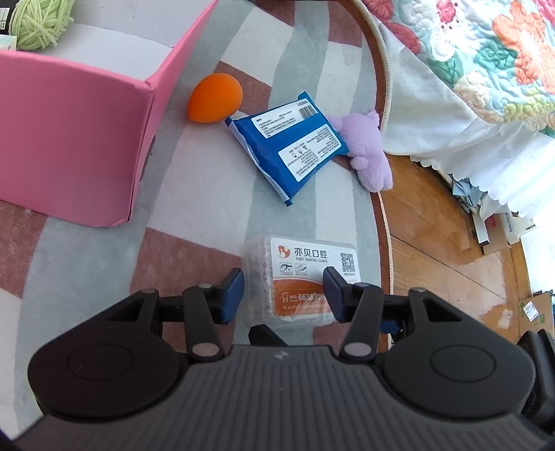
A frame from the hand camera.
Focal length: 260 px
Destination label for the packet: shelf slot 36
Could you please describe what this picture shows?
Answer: A black gripper is around a clear plastic-looking package with an orange and white label on a checked cloth, near a blue and white packet, an orange rounded object, a purple plush toy and a pink box.
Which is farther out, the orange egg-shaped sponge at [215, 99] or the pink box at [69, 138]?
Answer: orange egg-shaped sponge
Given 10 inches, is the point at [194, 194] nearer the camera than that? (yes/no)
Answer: Yes.
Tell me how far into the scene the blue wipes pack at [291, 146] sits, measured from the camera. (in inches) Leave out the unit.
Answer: 8.7
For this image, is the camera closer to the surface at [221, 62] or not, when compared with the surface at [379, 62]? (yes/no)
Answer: Yes.
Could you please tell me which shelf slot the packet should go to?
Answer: Shelf slot 36
